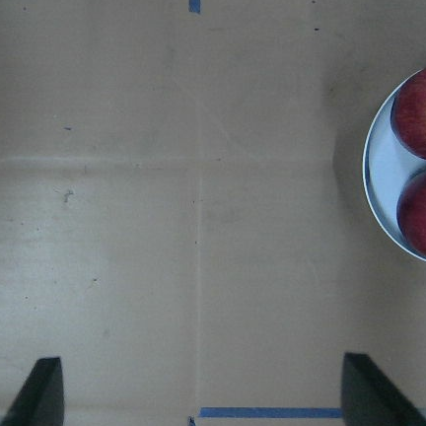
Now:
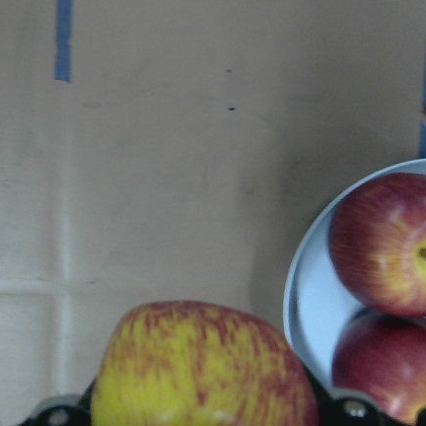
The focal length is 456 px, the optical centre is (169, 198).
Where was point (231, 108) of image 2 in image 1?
[316, 29]
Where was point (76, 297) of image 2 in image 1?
[207, 170]
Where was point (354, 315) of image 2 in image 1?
[410, 176]
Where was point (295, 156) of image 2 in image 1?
[364, 62]
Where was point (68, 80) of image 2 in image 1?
[198, 12]
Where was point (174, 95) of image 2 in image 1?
[276, 20]
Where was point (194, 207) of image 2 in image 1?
[292, 102]
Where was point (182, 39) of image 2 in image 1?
out of view
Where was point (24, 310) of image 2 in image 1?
[169, 180]
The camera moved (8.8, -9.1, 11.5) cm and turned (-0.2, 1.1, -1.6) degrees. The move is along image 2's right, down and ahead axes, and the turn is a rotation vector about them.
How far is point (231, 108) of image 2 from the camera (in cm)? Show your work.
Same point in image 1: (316, 29)
Lens distortion: small
With the camera's turn undone = (316, 29) rotated by (0.2, -1.1, 1.6) degrees = (311, 32)
Disparity in x = 311 − 231 = 80 px
Pixels from centre = 311 − 169 = 142 px
Depth = (focal length × move right − pixels from centre × move ahead) / disparity = (456 × 8.8 − 142 × 11.5) / 80 = (4012.8 − 1633) / 80 = 2379.8 / 80 = 29.7 cm
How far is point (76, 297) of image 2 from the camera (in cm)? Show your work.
Same point in image 1: (207, 170)
Lens distortion: small
With the camera's turn undone = (207, 170) rotated by (0.2, -1.1, 1.6) degrees = (199, 169)
Disparity in y = 169 − 297 = -128 px
Pixels from centre = 169 − 198 = -29 px
Depth = (focal length × move down − pixels from centre × move ahead) / disparity = (456 × (-9.1) − (-29) × 11.5) / (-128) = (-4149.6 − (-333.5)) / (-128) = -3816.1 / (-128) = 29.8 cm
